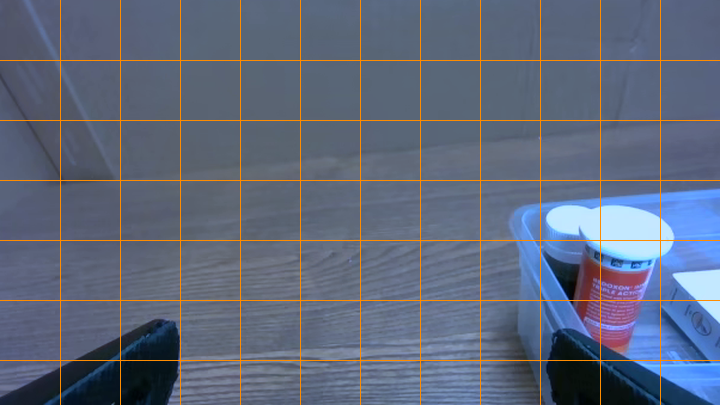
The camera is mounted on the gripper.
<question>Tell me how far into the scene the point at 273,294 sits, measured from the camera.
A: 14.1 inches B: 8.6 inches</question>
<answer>A</answer>
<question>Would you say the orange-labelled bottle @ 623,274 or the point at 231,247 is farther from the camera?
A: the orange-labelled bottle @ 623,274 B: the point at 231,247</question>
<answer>B</answer>
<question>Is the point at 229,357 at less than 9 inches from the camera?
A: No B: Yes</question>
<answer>A</answer>
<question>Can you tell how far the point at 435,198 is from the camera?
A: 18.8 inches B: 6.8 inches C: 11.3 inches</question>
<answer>A</answer>
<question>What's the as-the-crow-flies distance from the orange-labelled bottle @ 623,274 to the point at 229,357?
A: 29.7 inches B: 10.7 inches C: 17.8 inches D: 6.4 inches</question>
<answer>B</answer>
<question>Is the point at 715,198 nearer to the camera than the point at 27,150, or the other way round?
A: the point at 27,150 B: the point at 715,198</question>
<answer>B</answer>
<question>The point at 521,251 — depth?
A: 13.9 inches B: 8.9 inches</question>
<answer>B</answer>
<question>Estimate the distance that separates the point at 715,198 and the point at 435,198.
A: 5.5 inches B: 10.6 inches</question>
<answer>B</answer>
